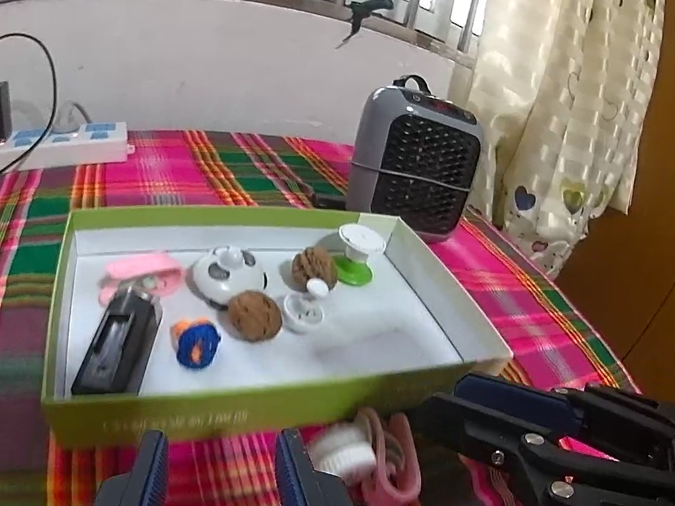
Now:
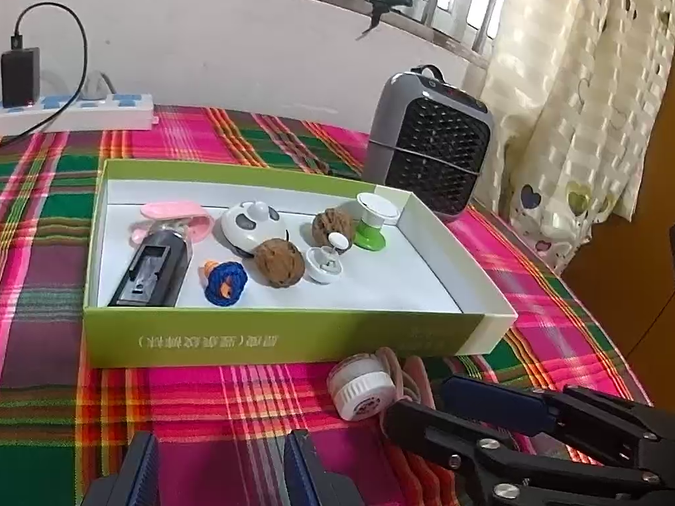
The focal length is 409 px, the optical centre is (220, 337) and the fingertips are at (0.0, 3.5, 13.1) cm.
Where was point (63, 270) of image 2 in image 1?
[33, 336]
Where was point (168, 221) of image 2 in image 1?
[135, 278]
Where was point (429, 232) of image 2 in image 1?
[418, 261]
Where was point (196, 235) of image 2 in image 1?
[168, 287]
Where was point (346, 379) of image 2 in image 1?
[322, 454]
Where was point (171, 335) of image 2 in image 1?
[136, 418]
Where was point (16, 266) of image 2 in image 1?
out of view
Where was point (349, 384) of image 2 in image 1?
[326, 460]
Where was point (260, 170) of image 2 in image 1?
[236, 205]
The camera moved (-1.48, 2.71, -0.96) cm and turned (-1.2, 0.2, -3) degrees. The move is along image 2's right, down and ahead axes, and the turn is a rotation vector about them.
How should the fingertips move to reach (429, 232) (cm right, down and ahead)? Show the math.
Match in image 1: (418, 261)
Lens distortion: too large to triangulate
Estimated depth ≈ 27.6 cm
Right of the camera ≈ 15.9 cm
Down from the camera ≈ -8.0 cm
From the fingertips = (right, down, depth) - fingertips = (15.9, -8.0, 27.6) - (0.0, 3.5, 13.1) = (15.9, -11.5, 14.5) cm
Between the fingers? no
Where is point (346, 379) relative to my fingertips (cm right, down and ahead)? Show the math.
Match in image 1: (322, 454)
Lens distortion: small
With the camera's turn undone = (322, 454) rotated by (1.2, -0.2, 3) degrees = (314, 450)
Shift in y = 450 - 379 = 71 px
Pixels from centre = 450 - 337 = 113 px
Depth = (focal length * move down - pixels from centre * move ahead) / shift = (409 * 2.71 - 113 * (-0.96)) / 71 = (1108.39 - (-108.48)) / 71 = 1216.87 / 71 = 17.1 cm
Right of the camera ≈ 5.5 cm
Down from the camera ≈ 1.8 cm
From the fingertips = (right, down, depth) - fingertips = (5.5, 1.8, 17.1) - (0.0, 3.5, 13.1) = (5.5, -1.7, 4.0) cm
Between the fingers? no
